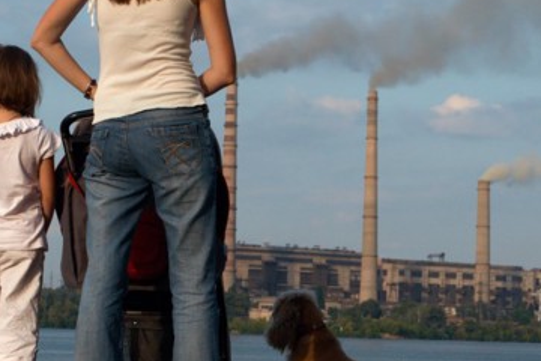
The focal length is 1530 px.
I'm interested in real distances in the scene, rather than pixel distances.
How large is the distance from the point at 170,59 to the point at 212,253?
2.38ft

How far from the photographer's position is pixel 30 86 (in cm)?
632

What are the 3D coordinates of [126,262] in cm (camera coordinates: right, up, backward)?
(-54, -31, -570)

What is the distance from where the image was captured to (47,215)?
633 centimetres

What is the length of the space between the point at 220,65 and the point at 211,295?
0.85 meters

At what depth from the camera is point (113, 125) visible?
557cm

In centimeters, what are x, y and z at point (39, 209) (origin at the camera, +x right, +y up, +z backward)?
(-96, -12, -634)

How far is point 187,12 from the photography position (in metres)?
5.56

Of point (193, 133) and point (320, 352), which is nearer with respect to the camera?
point (193, 133)

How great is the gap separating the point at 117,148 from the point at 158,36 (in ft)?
1.42

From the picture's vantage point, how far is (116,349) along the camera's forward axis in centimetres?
568

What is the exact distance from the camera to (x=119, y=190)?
18.5 feet

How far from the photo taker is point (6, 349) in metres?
6.26

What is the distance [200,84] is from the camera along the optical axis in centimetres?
561

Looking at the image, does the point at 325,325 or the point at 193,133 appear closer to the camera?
the point at 193,133

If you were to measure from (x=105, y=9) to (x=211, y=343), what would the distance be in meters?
1.29

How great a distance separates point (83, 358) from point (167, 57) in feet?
3.79

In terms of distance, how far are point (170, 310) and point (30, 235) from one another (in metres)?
0.66

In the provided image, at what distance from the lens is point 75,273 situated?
6.03 metres

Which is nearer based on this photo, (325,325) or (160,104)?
(160,104)

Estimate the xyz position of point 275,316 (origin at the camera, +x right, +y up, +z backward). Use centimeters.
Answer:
(2, -59, -663)
